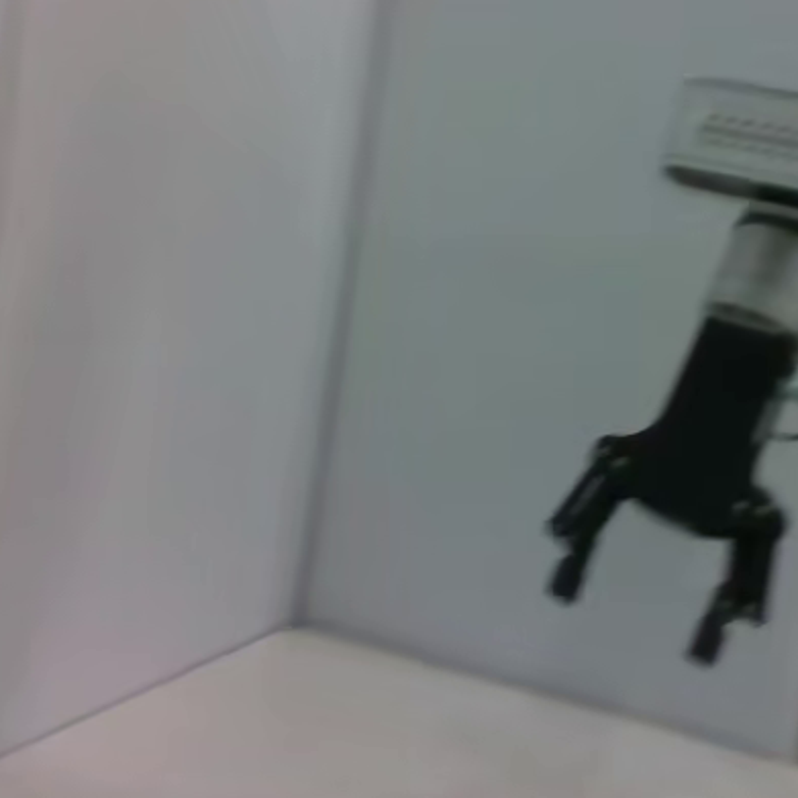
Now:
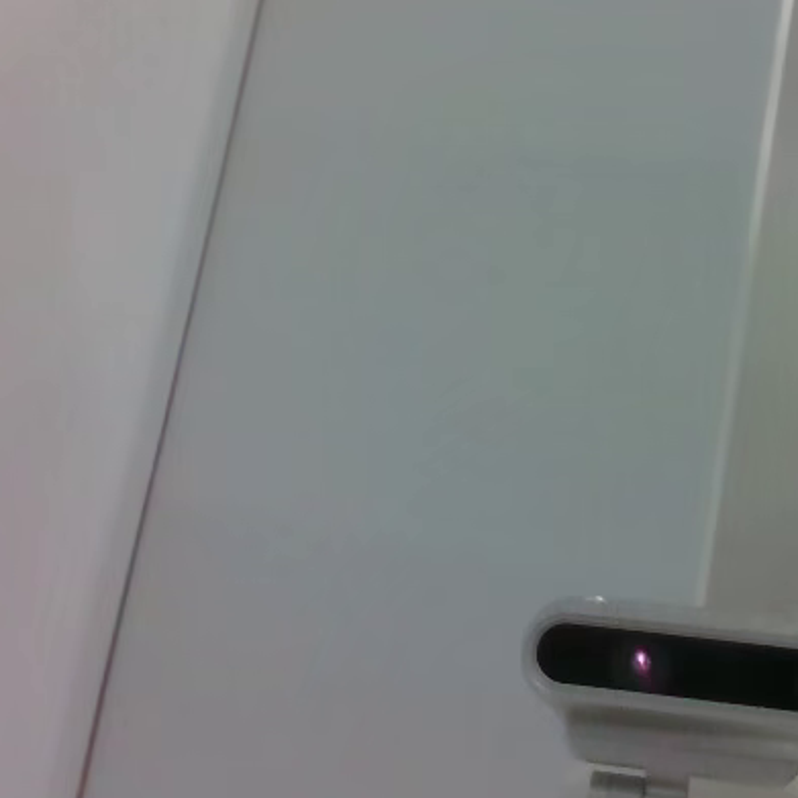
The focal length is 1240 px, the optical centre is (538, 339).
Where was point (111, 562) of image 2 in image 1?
[325, 291]
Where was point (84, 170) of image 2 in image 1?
out of view
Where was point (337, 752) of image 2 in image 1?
[526, 456]
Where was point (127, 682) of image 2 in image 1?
[345, 393]
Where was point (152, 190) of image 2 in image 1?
out of view
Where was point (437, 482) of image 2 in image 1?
[610, 220]
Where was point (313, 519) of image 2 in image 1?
[498, 254]
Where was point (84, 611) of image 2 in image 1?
[305, 332]
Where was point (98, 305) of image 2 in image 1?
[297, 59]
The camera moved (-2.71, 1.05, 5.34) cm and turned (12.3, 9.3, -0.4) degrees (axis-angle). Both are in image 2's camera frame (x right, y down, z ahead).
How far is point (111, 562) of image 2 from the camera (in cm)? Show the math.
Same point in image 1: (325, 291)
Lens distortion: small
Without the rotation = (325, 291) rotated by (-12.3, -9.3, 0.4) degrees = (104, 562)
Shift in x = 104 - 111 = -7 px, too small to triangulate
Depth by eye ≈ 82.4 cm
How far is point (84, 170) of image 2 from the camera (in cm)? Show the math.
Same point in image 1: out of view, so can't triangulate
Depth by eye ≈ 72.4 cm
